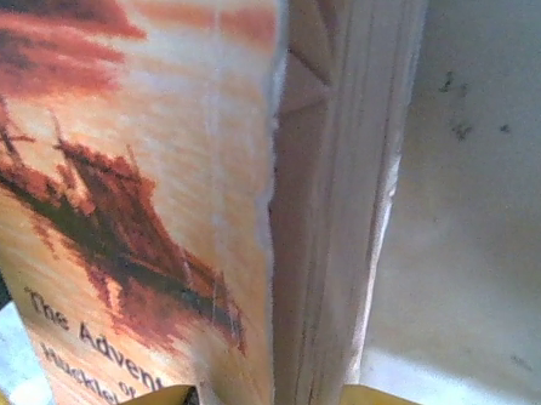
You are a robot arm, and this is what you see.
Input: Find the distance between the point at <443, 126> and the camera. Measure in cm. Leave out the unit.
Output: 7
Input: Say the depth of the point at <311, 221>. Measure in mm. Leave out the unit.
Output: 67
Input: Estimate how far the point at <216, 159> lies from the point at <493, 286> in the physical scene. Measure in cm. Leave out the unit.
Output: 5
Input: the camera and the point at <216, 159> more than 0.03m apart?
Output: yes
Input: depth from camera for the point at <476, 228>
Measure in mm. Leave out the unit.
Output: 77
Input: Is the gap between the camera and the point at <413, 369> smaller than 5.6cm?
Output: no
